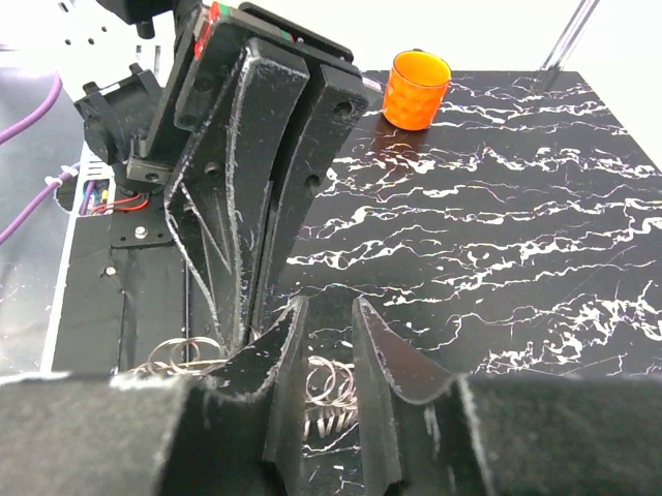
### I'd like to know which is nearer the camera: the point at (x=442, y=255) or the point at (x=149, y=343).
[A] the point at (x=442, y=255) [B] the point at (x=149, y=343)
B

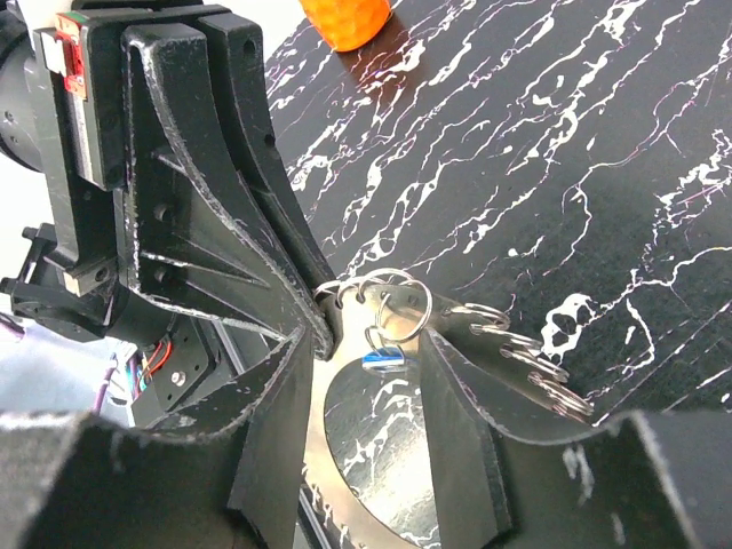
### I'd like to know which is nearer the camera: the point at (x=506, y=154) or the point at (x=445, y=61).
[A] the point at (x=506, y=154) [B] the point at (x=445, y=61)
A

